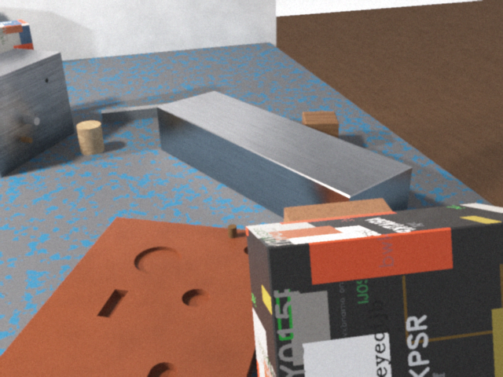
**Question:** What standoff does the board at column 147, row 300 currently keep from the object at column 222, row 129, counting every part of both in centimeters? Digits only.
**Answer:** 2

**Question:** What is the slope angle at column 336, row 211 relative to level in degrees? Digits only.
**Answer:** 0

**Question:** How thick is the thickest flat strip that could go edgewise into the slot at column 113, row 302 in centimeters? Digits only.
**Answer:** 1

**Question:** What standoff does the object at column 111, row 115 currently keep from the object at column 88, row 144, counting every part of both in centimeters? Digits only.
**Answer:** 7

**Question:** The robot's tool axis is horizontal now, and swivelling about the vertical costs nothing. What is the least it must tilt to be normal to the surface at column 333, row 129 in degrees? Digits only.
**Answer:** 0

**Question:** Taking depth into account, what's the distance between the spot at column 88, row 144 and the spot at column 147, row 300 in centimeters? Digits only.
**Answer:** 26

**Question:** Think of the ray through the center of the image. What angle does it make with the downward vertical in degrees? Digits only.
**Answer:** 62

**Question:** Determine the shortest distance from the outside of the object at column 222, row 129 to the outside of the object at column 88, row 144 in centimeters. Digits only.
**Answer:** 6

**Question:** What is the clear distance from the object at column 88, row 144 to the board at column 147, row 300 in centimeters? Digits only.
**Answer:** 15

